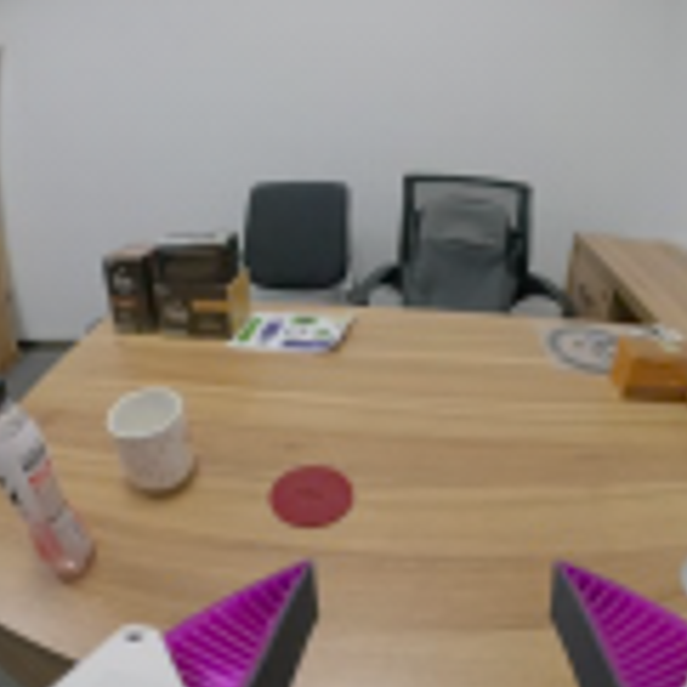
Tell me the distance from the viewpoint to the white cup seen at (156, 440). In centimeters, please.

47.4 centimeters

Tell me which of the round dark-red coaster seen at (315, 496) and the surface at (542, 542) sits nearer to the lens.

the surface at (542, 542)

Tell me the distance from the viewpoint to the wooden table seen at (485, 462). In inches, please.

21.5 inches

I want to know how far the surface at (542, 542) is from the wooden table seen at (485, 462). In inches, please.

5.1 inches

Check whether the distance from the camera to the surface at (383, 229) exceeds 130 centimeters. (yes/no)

yes

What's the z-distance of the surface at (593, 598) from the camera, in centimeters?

11.2 centimeters

